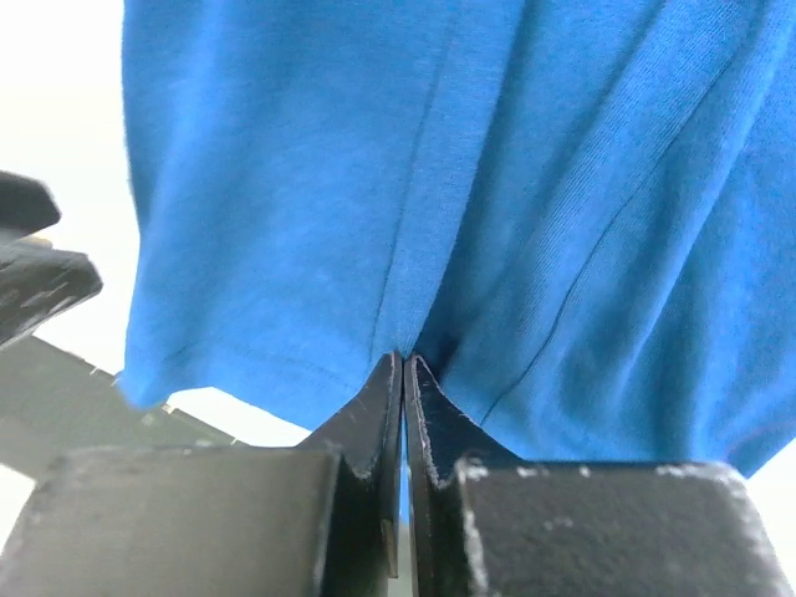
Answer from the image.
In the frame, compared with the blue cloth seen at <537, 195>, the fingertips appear lower.
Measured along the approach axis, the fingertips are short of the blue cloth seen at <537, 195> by 0.9 in.
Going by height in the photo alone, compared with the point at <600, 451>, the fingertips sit higher.
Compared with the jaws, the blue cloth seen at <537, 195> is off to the right.
